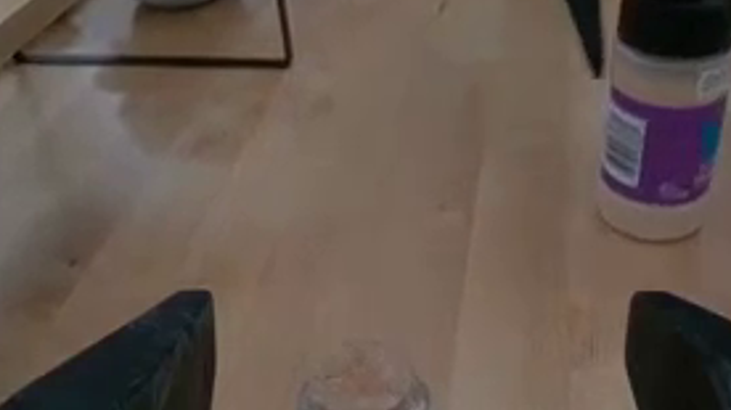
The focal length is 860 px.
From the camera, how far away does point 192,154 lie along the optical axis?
0.465m

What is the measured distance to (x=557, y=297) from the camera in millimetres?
353

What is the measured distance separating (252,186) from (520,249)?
0.140 metres

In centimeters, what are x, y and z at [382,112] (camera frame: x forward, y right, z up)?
(48.4, 0.9, 5.2)

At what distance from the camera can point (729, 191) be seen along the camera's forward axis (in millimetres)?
403

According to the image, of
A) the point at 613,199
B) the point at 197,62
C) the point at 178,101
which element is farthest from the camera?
the point at 197,62

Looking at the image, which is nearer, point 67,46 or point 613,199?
point 613,199

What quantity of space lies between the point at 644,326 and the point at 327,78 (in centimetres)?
43.5

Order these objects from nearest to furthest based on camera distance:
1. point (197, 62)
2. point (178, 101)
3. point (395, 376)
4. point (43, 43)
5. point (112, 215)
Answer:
point (395, 376) < point (112, 215) < point (178, 101) < point (197, 62) < point (43, 43)

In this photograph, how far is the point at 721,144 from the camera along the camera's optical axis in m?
0.434

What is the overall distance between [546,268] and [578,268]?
1.3 centimetres

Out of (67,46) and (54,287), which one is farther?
(67,46)

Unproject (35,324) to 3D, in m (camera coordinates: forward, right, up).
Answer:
(0.364, -0.141, -0.051)

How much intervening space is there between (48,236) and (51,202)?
0.030m

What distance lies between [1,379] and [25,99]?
249 mm

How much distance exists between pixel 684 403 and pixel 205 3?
58.4 centimetres

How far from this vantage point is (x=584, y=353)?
328 mm

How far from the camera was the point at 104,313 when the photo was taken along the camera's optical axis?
36.6cm

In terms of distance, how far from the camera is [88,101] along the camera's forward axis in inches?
20.63

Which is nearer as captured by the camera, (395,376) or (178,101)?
(395,376)

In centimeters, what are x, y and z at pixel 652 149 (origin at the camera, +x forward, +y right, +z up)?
(35.8, 11.9, 2.3)

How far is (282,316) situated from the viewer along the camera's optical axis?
356mm

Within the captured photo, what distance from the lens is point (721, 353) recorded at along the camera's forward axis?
3.42 inches
